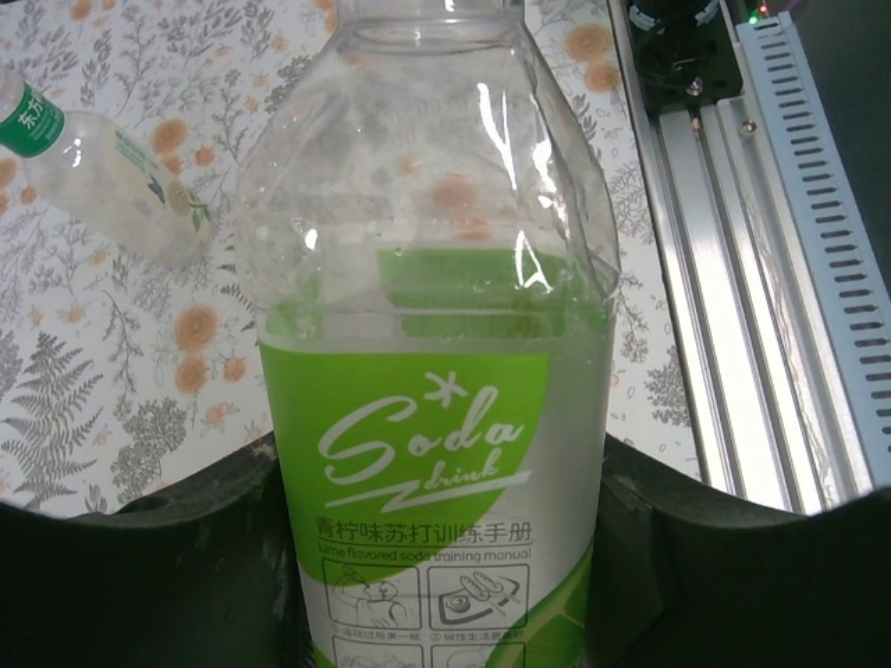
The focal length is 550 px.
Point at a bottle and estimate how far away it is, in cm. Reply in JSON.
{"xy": [85, 163], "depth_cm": 36.3}
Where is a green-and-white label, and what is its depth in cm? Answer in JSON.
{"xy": [443, 508], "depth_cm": 7.6}
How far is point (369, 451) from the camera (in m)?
0.074
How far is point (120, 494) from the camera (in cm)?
42.2
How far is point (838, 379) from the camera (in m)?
0.338
